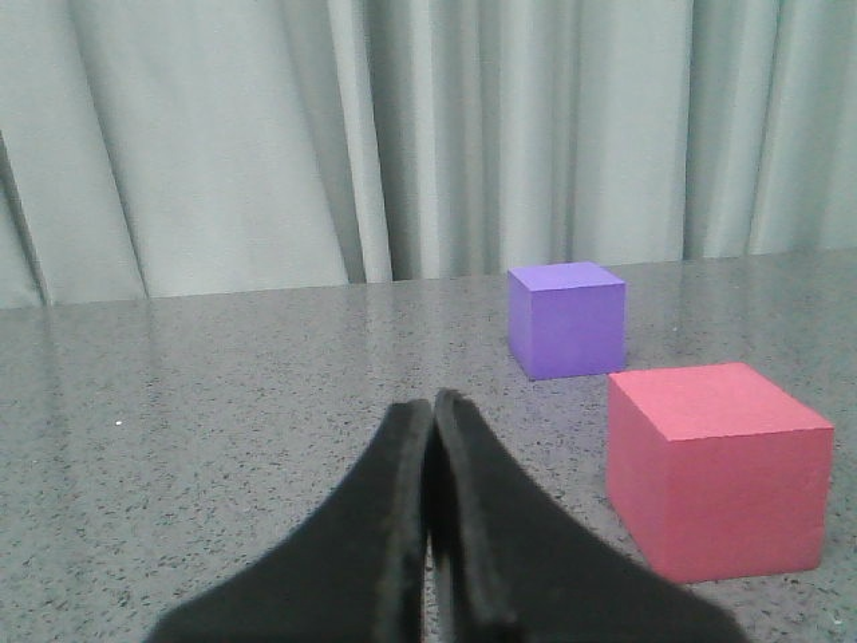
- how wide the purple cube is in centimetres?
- That'd be about 7.8 cm.
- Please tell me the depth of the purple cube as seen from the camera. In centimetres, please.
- Approximately 40.6 cm.
